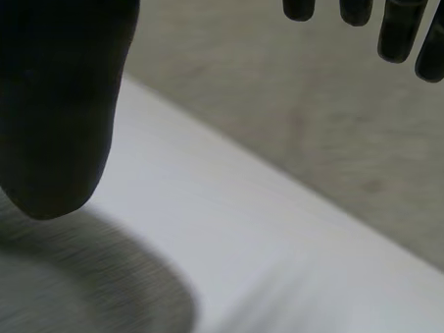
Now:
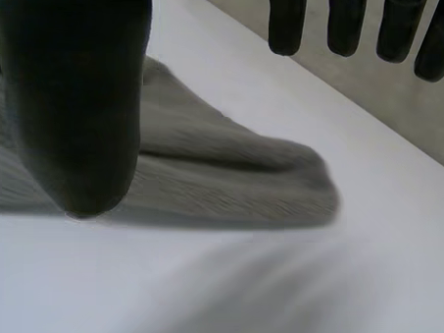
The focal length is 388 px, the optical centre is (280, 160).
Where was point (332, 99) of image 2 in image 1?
[222, 150]
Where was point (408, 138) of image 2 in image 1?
[294, 178]
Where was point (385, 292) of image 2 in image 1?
out of view
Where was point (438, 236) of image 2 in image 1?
[320, 274]
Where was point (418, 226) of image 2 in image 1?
[302, 269]
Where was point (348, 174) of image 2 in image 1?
[238, 232]
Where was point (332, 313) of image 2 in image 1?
out of view
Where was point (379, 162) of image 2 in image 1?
[267, 211]
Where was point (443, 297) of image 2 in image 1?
[325, 332]
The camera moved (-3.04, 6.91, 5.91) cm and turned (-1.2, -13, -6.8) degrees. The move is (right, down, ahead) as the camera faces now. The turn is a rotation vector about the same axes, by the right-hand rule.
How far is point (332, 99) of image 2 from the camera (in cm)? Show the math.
Match in image 1: (222, 150)
Lens distortion: small
Corrected for the turn = (222, 150) rotated by (1.2, 13, 6.8) degrees = (312, 140)
Shift in y = 140 - 99 = 41 px
Pixels from centre = 140 - 160 = -20 px
Depth = (focal length * move down - pixels from centre * move ahead) / shift = (388 * 6.91 - (-20) * 5.91) / 41 = (2681.08 - (-118.2)) / 41 = 2799.28 / 41 = 68.3 cm
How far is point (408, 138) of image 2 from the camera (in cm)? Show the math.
Match in image 1: (294, 178)
Lens distortion: small
Corrected for the turn = (294, 178) rotated by (1.2, 13, 6.8) degrees = (382, 177)
Shift in y = 177 - 138 = 39 px
Pixels from centre = 177 - 160 = 17 px
Depth = (focal length * move down - pixels from centre * move ahead) / shift = (388 * 6.91 - 17 * 5.91) / 39 = (2681.08 - 100.47) / 39 = 2580.61 / 39 = 66.2 cm
